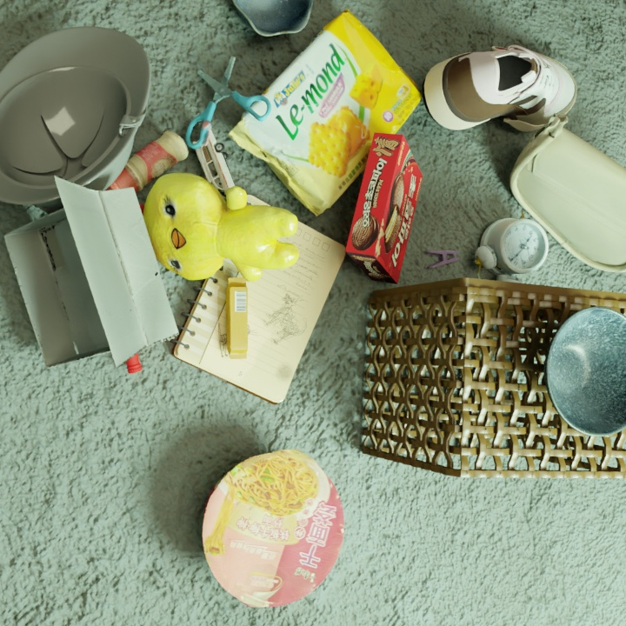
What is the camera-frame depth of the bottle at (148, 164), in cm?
95.3
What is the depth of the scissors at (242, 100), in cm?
96.0
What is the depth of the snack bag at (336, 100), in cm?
102.0
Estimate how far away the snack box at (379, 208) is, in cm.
101.0
